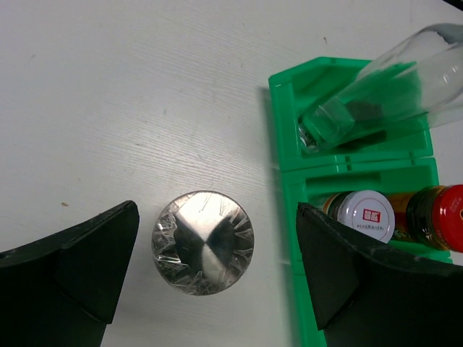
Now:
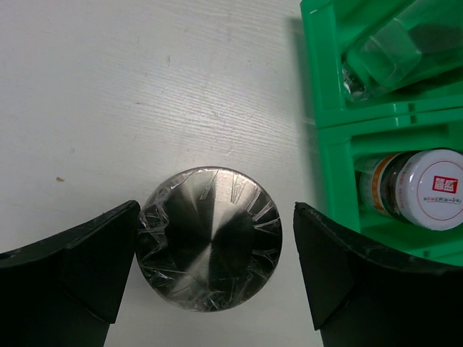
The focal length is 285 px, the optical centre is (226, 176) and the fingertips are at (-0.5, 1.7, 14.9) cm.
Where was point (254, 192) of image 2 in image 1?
[235, 209]
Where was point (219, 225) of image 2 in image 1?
[210, 231]
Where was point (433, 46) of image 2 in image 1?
[363, 116]
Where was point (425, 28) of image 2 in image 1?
[357, 103]
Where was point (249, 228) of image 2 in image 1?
[231, 234]
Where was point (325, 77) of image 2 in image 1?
[287, 133]
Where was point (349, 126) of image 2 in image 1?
[304, 170]
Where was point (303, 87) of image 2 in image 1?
[270, 139]
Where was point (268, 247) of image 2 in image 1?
[244, 248]
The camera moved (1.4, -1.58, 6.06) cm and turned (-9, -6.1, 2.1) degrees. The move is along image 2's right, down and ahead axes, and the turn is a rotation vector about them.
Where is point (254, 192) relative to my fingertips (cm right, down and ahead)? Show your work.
In image 1: (235, 209)
Lens distortion: small
With the camera's turn undone = (235, 209) rotated by (9, 6.1, -2.1) degrees = (266, 163)
Shift in y = 163 - 192 = -29 px
Pixels from centre = 163 - 176 = -13 px
Depth = (focal length * move down - pixels from centre * move ahead) / shift = (285 * (-1.58) - (-13) * 6.06) / (-29) = (-450.3 - (-78.78)) / (-29) = -371.52 / (-29) = 12.8 cm
Right of the camera = (x - centre x) * depth / focal length = (254 - 226) * 12.8 / 285 = 1.3 cm
Down from the camera = (y - centre y) * depth / focal length = (192 - 176) * 12.8 / 285 = 0.7 cm
Offset = (right, down, depth) - fingertips = (1.3, 0.7, 12.8) - (-0.5, 1.7, 14.9) = (1.8, -1.0, -2.1) cm
Would the fingertips close on that exact spot? no
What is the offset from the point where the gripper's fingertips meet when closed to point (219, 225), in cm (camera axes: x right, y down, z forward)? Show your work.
In image 1: (210, 231)
Lens distortion: small
With the camera's turn undone = (210, 231) rotated by (9, 6.1, -2.1) degrees = (242, 186)
Shift in y = 186 - 225 = -39 px
Pixels from centre = 186 - 176 = 10 px
Depth = (focal length * move down - pixels from centre * move ahead) / shift = (285 * (-1.58) - 10 * 6.06) / (-39) = (-450.3 - 60.6) / (-39) = -510.9 / (-39) = 13.1 cm
Right of the camera = (x - centre x) * depth / focal length = (219 - 226) * 13.1 / 285 = -0.3 cm
Down from the camera = (y - centre y) * depth / focal length = (225 - 176) * 13.1 / 285 = 2.3 cm
Offset = (right, down, depth) - fingertips = (-0.3, 2.3, 13.1) - (-0.5, 1.7, 14.9) = (0.2, 0.6, -1.8) cm
Would the fingertips close on that exact spot? maybe
